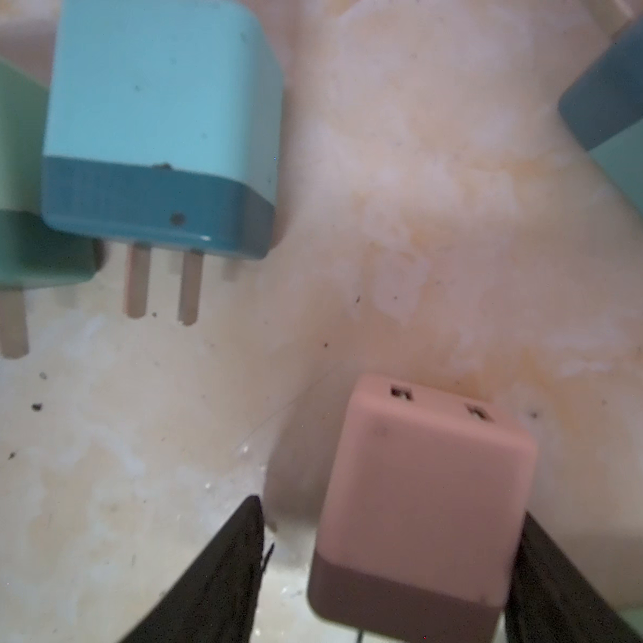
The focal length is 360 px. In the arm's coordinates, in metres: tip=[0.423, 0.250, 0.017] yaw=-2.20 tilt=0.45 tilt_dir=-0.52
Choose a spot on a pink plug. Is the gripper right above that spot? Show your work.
Pink plug: at (420, 500)
Spot straight below the gripper: (368, 519)
Error right in the picture ≈ 0.011 m
Error up in the picture ≈ 0.017 m
Picture right, in the arm's axes = (cos(yaw), sin(yaw)) = (cos(-2.20), sin(-2.20)) = (-0.589, -0.808)
Picture up, in the arm's axes = (-sin(yaw), cos(yaw)) = (0.808, -0.589)
Move = error right · picture right + error up · picture up = 0.011 · (-0.589, -0.808) + 0.017 · (0.808, -0.589) = (0.007, -0.019) m
New position = tip + move = (0.423, 0.250) + (0.007, -0.019) = (0.430, 0.231) m
Length of the move = √(0.007² + (-0.019)²) = 0.02025 m
Lined up (within 0.02 m)? 0.02025 ≥ 0.02, so no
